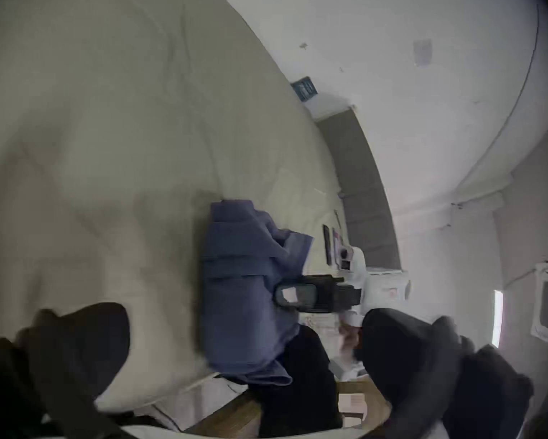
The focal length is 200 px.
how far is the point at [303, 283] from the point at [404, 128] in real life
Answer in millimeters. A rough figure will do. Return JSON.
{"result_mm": 2051}
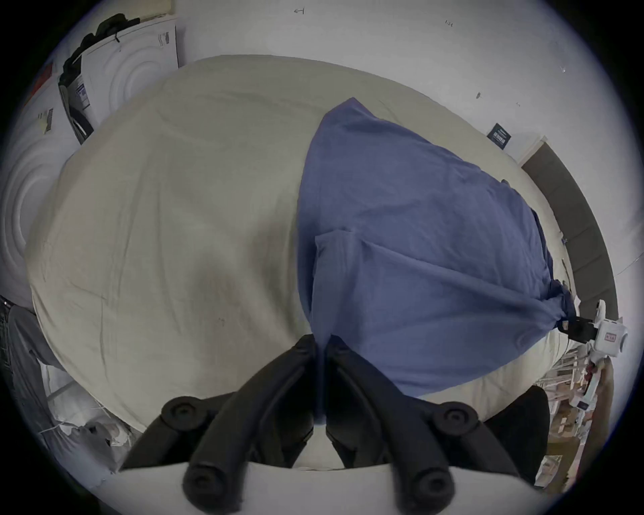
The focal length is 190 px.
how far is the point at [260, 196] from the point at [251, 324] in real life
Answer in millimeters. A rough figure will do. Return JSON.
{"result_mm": 115}
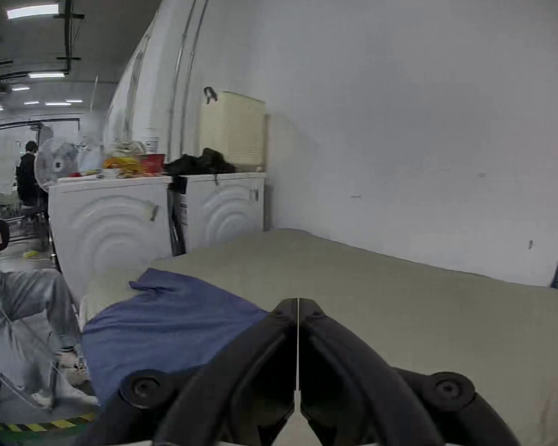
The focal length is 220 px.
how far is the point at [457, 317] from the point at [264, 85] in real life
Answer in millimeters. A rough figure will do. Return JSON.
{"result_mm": 1797}
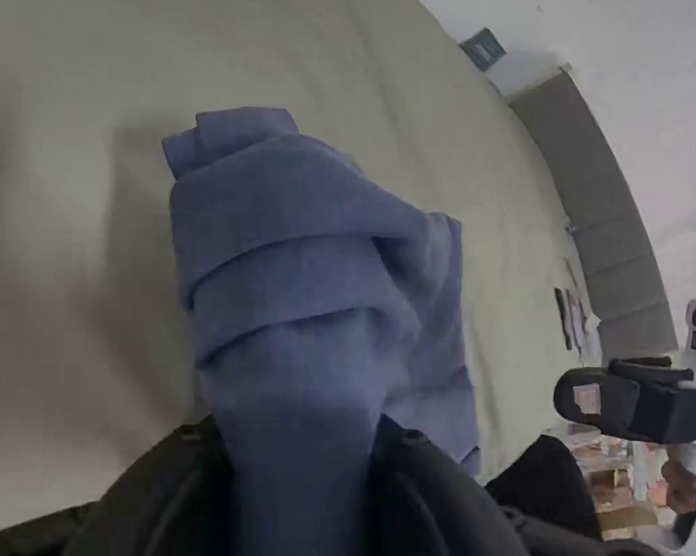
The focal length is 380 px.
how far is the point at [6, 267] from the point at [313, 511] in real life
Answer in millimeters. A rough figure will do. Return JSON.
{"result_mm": 121}
